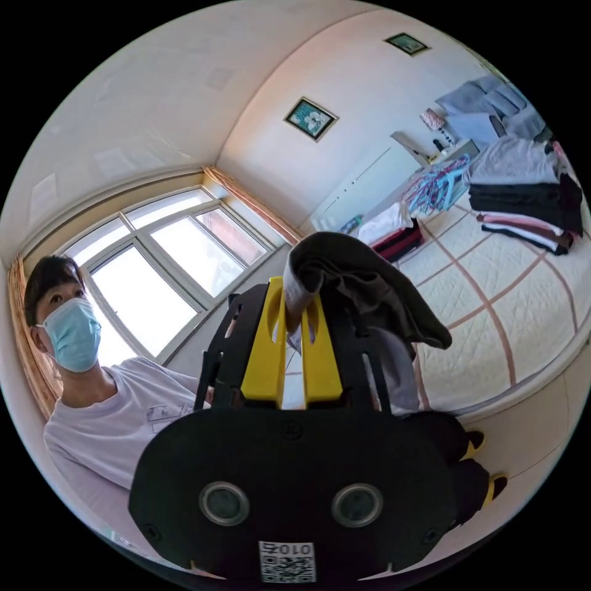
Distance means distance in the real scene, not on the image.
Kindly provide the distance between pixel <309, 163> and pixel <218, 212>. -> Best guess: 1.53 m.
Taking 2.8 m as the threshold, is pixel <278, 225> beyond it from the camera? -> no
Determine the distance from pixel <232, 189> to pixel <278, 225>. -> They're about 0.94 m apart.
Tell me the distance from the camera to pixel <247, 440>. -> 0.04 m or so.
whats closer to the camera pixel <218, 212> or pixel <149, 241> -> Going with pixel <149, 241>.
